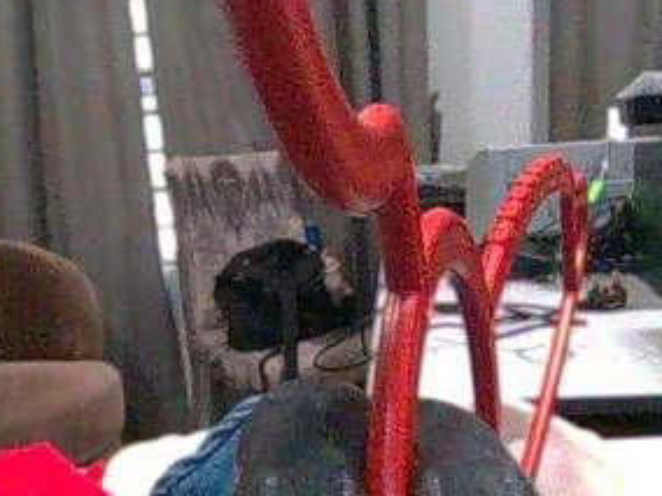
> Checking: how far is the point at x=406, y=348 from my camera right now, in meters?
0.086 meters
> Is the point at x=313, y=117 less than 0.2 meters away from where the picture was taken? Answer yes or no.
yes
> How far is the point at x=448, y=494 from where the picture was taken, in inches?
2.8 inches
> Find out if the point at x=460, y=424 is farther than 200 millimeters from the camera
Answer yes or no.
no
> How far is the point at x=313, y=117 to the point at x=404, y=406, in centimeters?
2.8 centimeters
